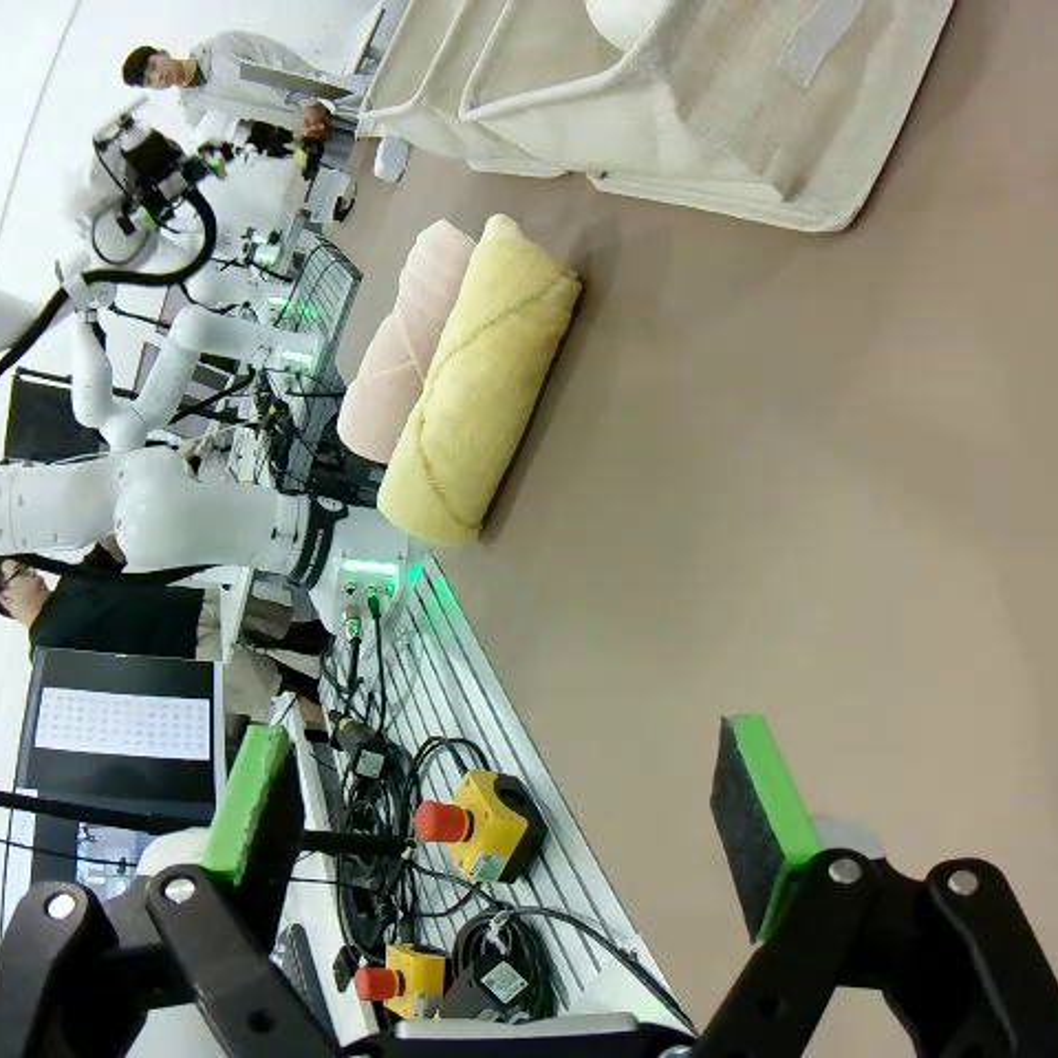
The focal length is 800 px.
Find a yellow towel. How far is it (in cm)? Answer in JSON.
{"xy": [508, 320], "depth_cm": 50.3}
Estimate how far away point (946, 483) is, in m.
0.261
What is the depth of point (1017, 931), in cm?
7.9
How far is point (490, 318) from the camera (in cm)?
50.6
